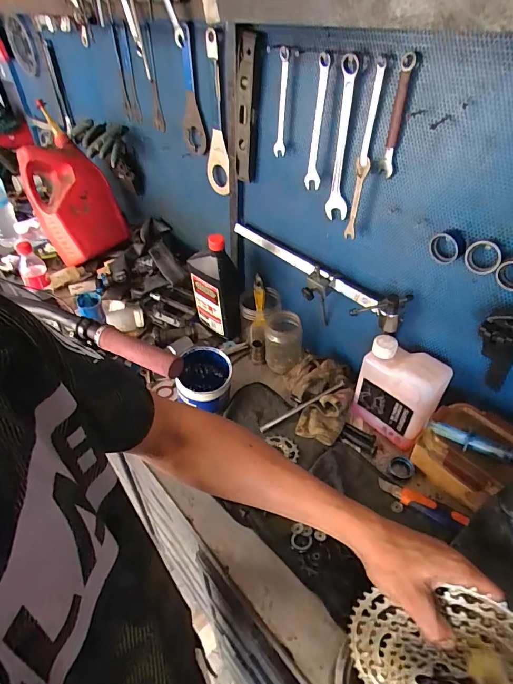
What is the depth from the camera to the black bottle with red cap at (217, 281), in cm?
81.3
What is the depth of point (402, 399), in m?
0.609
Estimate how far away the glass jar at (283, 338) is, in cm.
78.7
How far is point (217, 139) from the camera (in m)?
0.715
